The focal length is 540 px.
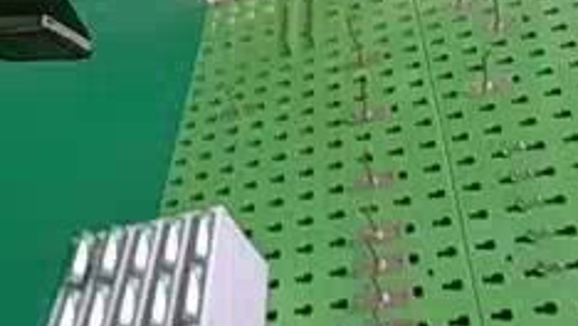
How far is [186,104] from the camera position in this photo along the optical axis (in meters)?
1.126

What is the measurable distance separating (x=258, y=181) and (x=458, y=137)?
0.330 metres

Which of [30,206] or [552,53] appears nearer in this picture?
[30,206]

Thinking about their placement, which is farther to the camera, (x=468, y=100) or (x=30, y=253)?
(x=468, y=100)

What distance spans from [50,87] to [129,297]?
0.333m

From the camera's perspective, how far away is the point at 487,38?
0.922m

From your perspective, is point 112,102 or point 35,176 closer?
point 35,176

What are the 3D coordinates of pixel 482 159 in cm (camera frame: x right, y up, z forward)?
(28.0, 0.5, 75.5)

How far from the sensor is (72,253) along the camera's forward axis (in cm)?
71.8

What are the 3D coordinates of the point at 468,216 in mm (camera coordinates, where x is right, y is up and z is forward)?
(242, -72, 702)

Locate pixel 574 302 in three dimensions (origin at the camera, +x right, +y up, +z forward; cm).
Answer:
(32.5, -15.8, 57.3)

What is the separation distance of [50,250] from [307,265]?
333 millimetres

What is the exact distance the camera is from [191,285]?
1.934 ft

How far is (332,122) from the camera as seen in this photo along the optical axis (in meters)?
0.927

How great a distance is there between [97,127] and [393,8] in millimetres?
612

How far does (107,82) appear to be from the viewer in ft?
2.950

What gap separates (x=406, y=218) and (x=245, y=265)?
0.758ft

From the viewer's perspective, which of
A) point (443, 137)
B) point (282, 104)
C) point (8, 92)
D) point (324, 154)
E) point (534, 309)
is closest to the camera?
point (534, 309)

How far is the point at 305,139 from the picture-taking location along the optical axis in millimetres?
924

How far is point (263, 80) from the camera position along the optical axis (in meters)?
1.085

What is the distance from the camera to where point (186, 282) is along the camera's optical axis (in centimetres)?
60.4

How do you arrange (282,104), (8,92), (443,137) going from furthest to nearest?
(282,104)
(443,137)
(8,92)

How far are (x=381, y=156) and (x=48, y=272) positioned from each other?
493 mm
